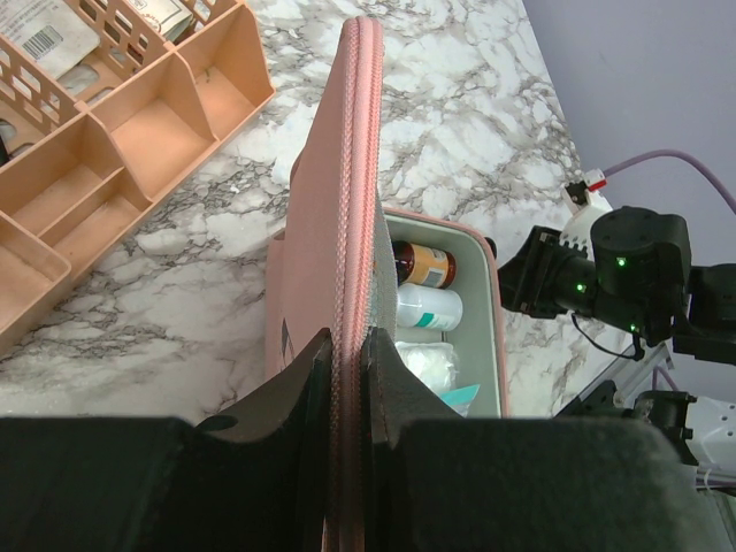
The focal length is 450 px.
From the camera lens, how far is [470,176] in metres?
0.619

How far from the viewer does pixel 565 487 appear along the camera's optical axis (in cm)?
3.0

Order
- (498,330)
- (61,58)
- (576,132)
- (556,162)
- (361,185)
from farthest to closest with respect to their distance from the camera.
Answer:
(576,132) > (556,162) > (498,330) > (61,58) > (361,185)

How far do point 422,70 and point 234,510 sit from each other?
2.101ft

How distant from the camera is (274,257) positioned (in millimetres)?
405

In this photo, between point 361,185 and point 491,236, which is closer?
point 361,185

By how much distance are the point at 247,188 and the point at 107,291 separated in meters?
0.154

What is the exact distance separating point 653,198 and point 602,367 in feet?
0.999

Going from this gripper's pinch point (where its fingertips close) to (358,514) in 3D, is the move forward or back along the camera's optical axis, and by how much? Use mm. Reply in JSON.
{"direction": "back", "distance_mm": 35}

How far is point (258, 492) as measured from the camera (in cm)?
5.3

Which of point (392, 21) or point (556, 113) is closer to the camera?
point (392, 21)

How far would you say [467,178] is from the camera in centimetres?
61.3

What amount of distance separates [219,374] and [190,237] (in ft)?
0.395

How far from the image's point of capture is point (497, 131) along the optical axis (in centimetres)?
67.4

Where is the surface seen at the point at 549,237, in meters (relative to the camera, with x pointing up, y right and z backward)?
(0.048, 0.189, -0.480)

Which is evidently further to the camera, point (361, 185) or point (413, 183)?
point (413, 183)

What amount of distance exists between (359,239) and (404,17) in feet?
1.925

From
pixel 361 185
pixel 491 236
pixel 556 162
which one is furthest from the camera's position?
pixel 556 162

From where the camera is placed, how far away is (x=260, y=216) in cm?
43.0

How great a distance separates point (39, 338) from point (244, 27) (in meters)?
0.291

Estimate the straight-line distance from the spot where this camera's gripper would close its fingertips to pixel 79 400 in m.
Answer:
0.276

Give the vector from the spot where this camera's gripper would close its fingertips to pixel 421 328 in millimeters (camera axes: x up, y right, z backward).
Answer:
(-31, 60, -333)

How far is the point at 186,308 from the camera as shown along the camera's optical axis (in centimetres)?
37.6

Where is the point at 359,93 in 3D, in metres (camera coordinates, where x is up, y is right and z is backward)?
(0.058, -0.004, -0.138)

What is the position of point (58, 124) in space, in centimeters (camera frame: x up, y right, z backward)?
(11.0, -22.0, -31.2)

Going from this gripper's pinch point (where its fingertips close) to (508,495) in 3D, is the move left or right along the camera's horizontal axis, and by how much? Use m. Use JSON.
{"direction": "right", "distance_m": 0.016}

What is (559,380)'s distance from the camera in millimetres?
647
